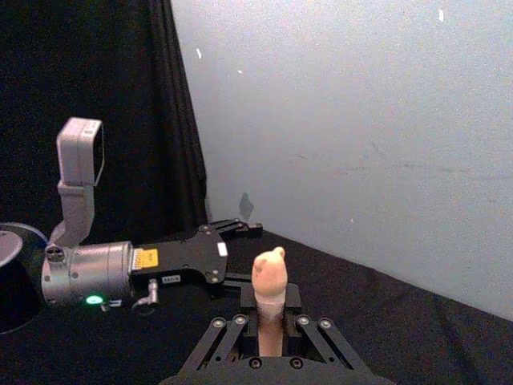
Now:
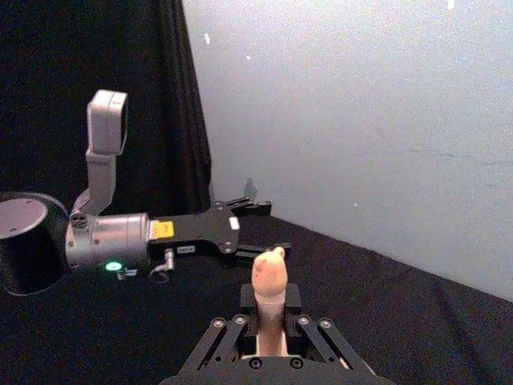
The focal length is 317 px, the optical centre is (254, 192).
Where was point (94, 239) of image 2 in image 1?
[72, 272]
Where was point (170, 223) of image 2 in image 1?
[155, 251]
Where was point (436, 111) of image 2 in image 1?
[430, 125]
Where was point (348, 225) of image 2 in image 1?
[345, 241]
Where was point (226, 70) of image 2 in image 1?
[218, 84]
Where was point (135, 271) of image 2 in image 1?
[119, 302]
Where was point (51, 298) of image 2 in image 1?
[38, 326]
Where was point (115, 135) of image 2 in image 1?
[89, 166]
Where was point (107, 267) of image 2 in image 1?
[88, 301]
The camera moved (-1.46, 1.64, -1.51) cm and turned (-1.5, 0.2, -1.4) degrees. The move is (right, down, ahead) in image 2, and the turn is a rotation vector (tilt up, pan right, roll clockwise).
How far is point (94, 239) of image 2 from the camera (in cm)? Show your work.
Same point in image 1: (72, 272)
Lens distortion: small
Without the rotation = (72, 272) rotated by (1.5, -0.2, 1.4) degrees = (70, 259)
Parallax in x = 70 − 94 = -24 px
Pixels from centre = 70 − 254 = -184 px
Depth = (focal length × move right − pixels from centre × move ahead) ÷ parallax = (317 × (-1.46) − (-184) × (-1.51)) ÷ (-24) = (-462.82 − 277.84) ÷ (-24) = -740.66 ÷ (-24) = 30.9 cm
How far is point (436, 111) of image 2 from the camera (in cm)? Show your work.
Same point in image 1: (430, 125)
Lens distortion: small
Without the rotation = (430, 125) rotated by (1.5, -0.2, 1.4) degrees = (431, 121)
Parallax in y = 121 − 111 = 10 px
Pixels from centre = 121 − 192 = -71 px
Depth = (focal length × move down − pixels from centre × move ahead) ÷ parallax = (317 × 1.64 − (-71) × (-1.51)) ÷ 10 = (519.88 − 107.21) ÷ 10 = 412.67 ÷ 10 = 41.3 cm
